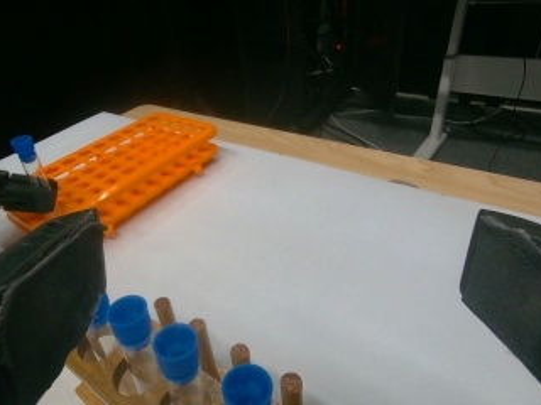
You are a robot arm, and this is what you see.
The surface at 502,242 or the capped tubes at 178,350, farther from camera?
The capped tubes at 178,350
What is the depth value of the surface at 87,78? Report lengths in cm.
Roughly 127.5 cm
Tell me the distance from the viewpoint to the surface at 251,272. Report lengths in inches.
Roughly 12.8 in
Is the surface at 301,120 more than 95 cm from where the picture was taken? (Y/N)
Y
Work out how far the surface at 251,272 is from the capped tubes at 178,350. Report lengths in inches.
Roughly 7.7 in
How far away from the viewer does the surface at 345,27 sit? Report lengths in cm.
Roughly 201.4 cm
